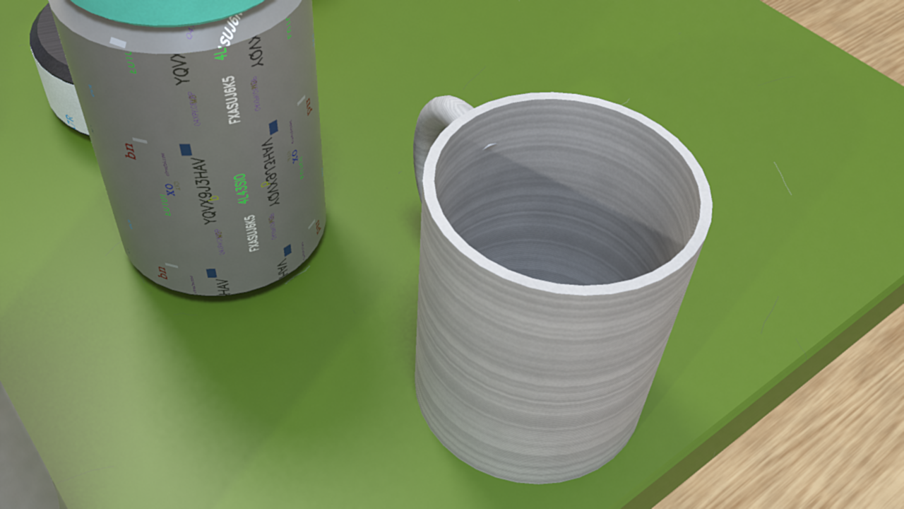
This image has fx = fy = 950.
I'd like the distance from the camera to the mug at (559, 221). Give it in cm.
approximately 31.3 centimeters
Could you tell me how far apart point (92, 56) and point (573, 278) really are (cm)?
approximately 16.9 centimeters
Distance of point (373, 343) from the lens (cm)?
approximately 32.9 centimeters
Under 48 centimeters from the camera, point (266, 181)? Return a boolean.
true
